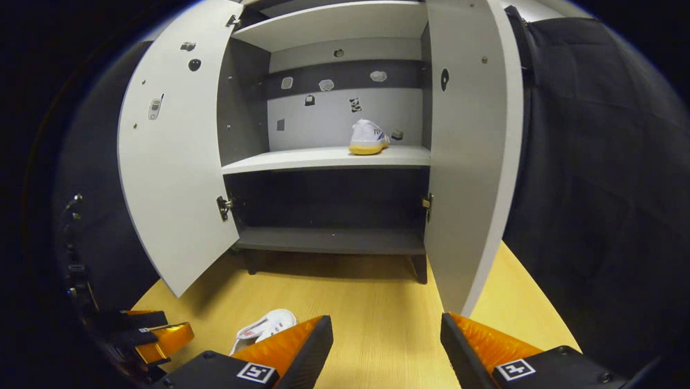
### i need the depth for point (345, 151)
50.7cm.

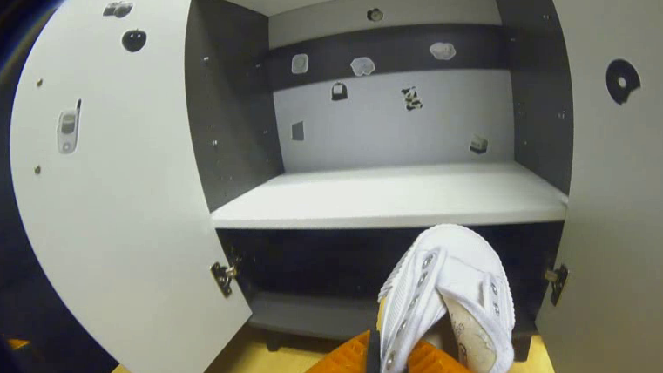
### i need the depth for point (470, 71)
44.6cm.

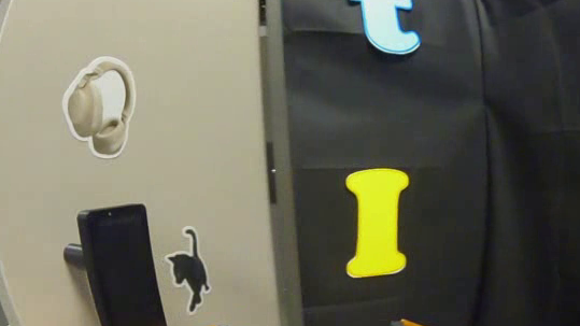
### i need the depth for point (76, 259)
11.5cm.

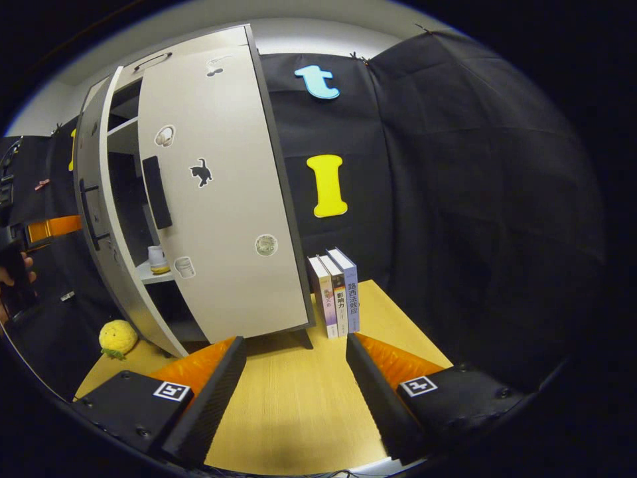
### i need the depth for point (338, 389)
35.8cm.

